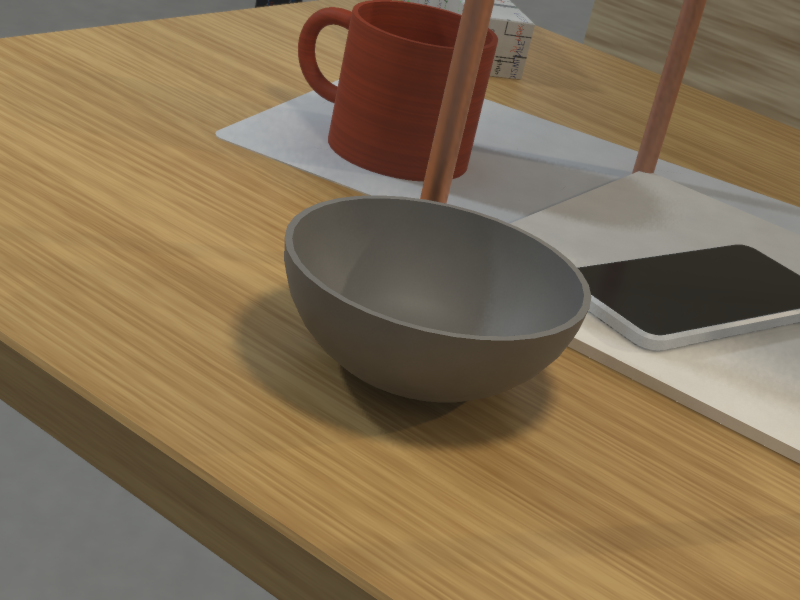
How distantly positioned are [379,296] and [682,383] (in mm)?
135

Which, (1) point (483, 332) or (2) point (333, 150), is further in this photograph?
(2) point (333, 150)

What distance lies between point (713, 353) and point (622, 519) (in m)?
0.149

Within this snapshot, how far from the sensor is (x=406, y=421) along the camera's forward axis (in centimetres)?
53.4

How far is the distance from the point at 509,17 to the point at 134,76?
275mm

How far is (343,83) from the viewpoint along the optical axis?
29.86 inches

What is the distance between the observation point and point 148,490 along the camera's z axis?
497 mm

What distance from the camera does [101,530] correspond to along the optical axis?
186.7 cm

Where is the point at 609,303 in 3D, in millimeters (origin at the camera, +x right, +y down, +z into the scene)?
(96, 2, 634)

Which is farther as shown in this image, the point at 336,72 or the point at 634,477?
the point at 336,72

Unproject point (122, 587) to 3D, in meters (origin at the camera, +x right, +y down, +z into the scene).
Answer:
(-0.355, 0.367, 1.774)

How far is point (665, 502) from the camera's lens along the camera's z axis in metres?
0.520

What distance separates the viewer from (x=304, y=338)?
576 millimetres

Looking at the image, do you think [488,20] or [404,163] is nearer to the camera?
[488,20]

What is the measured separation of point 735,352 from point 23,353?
0.315m

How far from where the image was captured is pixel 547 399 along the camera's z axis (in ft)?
1.877

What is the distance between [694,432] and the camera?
573 millimetres
